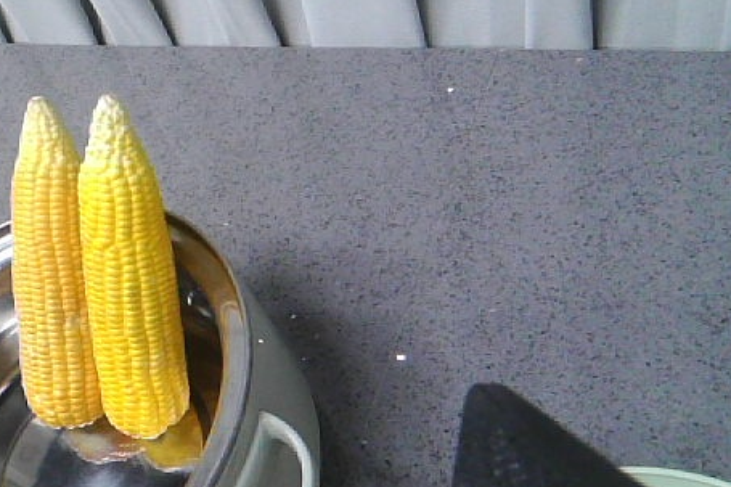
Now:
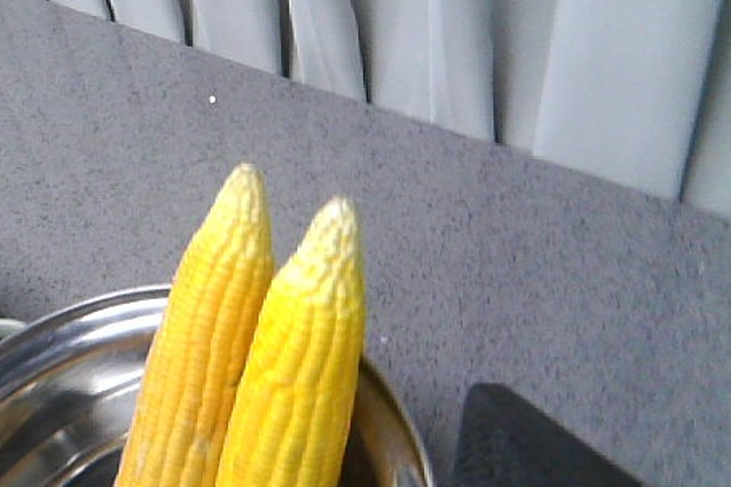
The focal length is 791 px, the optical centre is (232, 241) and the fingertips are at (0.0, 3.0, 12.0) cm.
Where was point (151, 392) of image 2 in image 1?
[21, 295]
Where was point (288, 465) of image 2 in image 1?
[133, 304]
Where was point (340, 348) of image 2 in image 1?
[140, 203]
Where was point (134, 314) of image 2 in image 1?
out of view
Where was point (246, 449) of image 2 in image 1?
[100, 305]
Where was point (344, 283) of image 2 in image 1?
[127, 155]
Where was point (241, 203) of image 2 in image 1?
[40, 125]
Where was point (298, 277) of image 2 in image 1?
[92, 162]
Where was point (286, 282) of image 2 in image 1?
[85, 169]
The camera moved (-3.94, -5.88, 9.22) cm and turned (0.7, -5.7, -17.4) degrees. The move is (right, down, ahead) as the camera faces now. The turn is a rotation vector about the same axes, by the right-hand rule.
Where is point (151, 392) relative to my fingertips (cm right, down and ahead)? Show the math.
Same point in image 1: (21, 295)
Lens distortion: small
Corrected for the turn = (21, 295) rotated by (-0.7, 5.7, 17.4) degrees = (94, 251)
Shift in y = 251 - 392 = -141 px
Pixels from centre = 251 - 241 = 10 px
Depth = (focal length × move down - pixels from centre × move ahead) / shift = (791 × (-5.88) - 10 × 9.22) / (-141) = (-4651.08 - 92.2) / (-141) = -4743.28 / (-141) = 33.6 cm
Right of the camera = (x - centre x) × depth / focal length = (151 - 232) × 33.6 / 791 = -3.4 cm
Down from the camera = (y - centre y) × depth / focal length = (392 - 241) × 33.6 / 791 = 6.4 cm
From the fingertips = (right, down, depth) - fingertips = (-3.4, 6.4, 33.6) - (0.0, 3.0, 12.0) = (-3.4, 3.4, 21.6) cm
Would closing now pinch that exact spot? no
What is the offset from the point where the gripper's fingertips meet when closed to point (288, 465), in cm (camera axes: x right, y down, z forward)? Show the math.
Same point in image 1: (133, 304)
Lens distortion: small
Corrected for the turn = (133, 304) rotated by (-0.7, 5.7, 17.4) degrees = (195, 293)
Shift in y = 293 - 465 = -172 px
Pixels from centre = 293 - 241 = 52 px
Depth = (focal length × move down - pixels from centre × move ahead) / shift = (791 × (-5.88) - 52 × 9.22) / (-172) = (-4651.08 - 479.44) / (-172) = -5130.52 / (-172) = 29.8 cm
Right of the camera = (x - centre x) × depth / focal length = (288 - 232) × 29.8 / 791 = 2.1 cm
Down from the camera = (y - centre y) × depth / focal length = (465 - 241) × 29.8 / 791 = 8.4 cm
From the fingertips = (right, down, depth) - fingertips = (2.1, 8.4, 29.8) - (0.0, 3.0, 12.0) = (2.1, 5.4, 17.8) cm
Would closing now pinch that exact spot? no
